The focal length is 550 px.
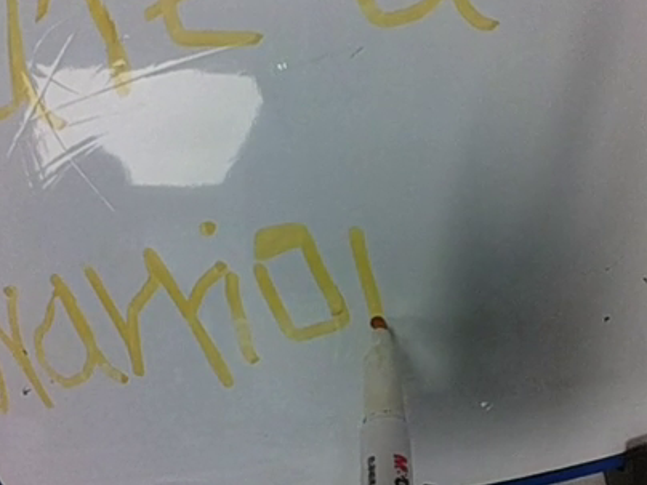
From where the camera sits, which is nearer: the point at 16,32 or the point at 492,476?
the point at 16,32

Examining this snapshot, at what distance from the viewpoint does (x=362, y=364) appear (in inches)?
5.63

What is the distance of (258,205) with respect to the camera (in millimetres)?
126

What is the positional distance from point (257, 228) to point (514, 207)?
0.061 metres

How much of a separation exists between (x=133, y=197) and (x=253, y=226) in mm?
30

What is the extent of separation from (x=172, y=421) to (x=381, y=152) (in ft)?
0.321

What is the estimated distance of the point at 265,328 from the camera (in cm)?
13.9

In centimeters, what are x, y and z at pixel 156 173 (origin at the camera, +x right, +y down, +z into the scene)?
(-3.9, -1.6, 12.3)

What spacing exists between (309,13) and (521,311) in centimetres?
8.8

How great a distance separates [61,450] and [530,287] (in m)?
0.152

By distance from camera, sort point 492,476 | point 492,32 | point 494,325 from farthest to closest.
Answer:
point 492,476, point 494,325, point 492,32

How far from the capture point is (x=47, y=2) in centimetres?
10.8

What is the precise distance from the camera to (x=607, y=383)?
0.462 ft

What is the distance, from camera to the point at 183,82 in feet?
0.378

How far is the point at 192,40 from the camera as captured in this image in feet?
0.366

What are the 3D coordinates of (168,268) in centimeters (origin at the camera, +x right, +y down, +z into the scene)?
(-3.8, 0.6, 13.3)

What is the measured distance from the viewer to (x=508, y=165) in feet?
0.395

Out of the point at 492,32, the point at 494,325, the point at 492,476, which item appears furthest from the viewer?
the point at 492,476

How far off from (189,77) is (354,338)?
0.075 meters

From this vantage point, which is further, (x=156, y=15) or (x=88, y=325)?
(x=88, y=325)

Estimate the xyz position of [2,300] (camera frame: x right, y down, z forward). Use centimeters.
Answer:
(-9.1, 1.6, 13.8)

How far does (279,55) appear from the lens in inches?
4.42
